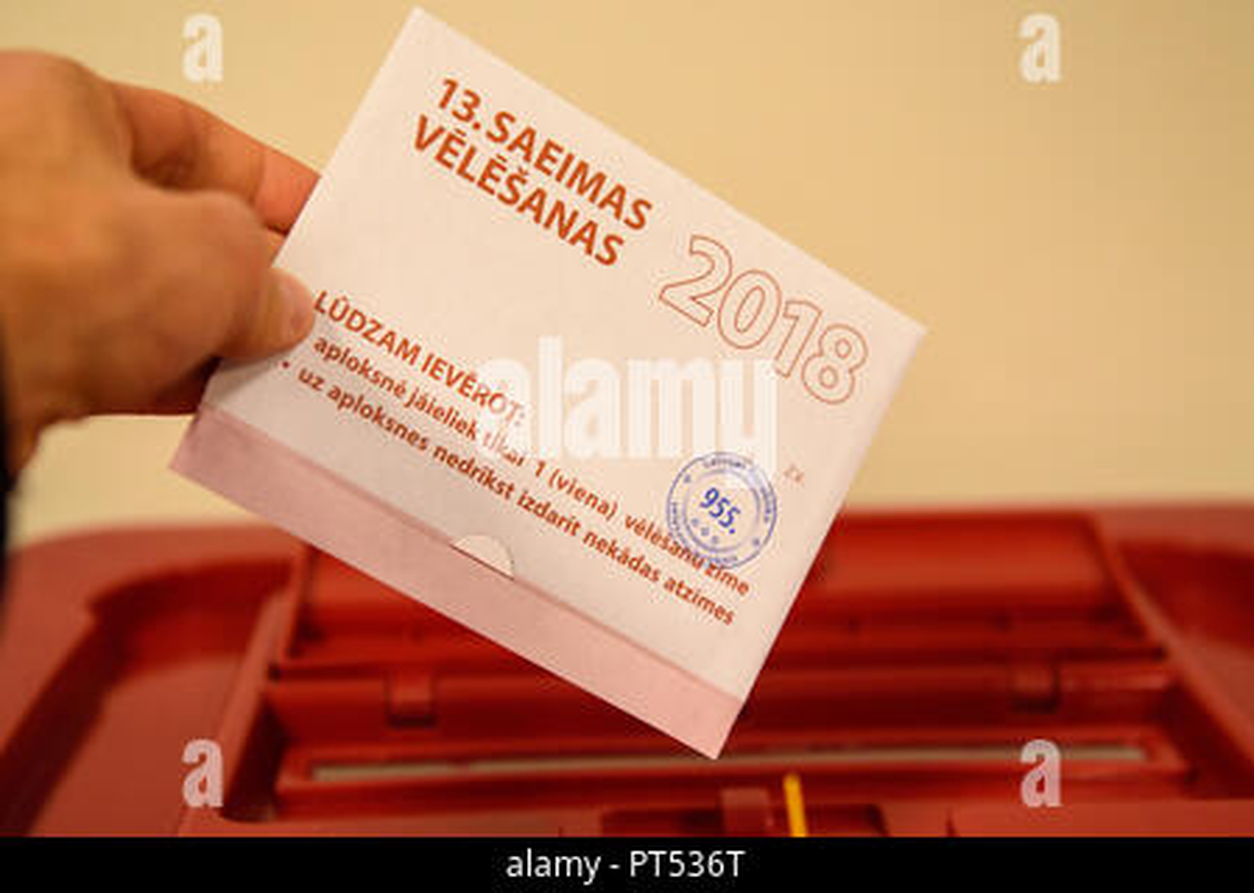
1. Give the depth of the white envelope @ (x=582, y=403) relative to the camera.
43.7 cm
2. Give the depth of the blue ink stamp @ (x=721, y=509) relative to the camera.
43.7 cm
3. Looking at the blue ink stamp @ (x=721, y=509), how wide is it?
4.0 cm
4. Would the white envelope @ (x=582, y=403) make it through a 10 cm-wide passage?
no
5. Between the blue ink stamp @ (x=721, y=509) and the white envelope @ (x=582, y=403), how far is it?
6.3 cm
